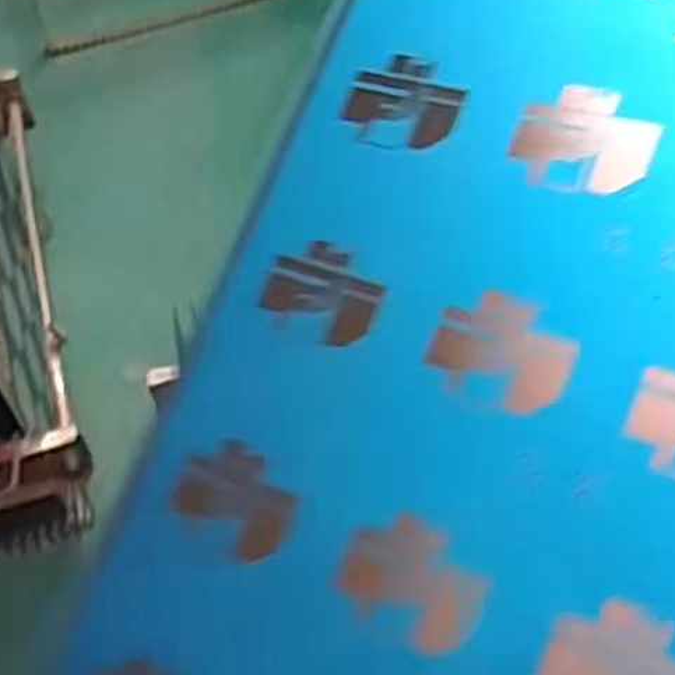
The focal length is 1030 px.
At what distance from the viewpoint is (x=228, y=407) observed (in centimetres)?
40.9

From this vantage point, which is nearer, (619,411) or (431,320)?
(619,411)

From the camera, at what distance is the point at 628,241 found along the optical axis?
368 mm

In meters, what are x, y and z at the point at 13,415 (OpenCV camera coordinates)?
(-0.263, 0.063, 0.847)

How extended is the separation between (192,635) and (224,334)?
116 mm

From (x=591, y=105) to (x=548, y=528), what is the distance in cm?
16.1

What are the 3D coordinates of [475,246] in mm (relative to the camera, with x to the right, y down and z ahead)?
(53, -35, 390)

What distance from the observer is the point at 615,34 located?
1.282 feet

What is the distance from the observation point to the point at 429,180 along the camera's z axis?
1.337 feet

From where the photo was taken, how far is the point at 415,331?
1.275ft

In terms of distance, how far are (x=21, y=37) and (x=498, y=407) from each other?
4.086ft

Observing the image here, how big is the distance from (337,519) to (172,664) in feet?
0.271

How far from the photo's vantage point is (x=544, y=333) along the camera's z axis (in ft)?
1.212

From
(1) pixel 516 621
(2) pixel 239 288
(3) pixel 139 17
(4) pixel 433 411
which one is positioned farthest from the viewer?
(3) pixel 139 17

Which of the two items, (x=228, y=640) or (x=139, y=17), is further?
(x=139, y=17)

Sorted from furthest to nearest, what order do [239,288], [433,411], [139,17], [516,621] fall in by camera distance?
[139,17], [239,288], [433,411], [516,621]

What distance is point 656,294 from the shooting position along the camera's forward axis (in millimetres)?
357

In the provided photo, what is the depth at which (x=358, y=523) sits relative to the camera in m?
0.377

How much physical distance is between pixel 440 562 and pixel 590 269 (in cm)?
11.8

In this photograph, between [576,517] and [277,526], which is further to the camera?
[277,526]

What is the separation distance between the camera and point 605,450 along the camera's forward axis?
348 mm

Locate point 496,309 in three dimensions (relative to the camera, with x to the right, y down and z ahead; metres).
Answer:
(0.059, -0.010, 0.379)

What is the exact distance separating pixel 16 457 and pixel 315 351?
0.530 meters
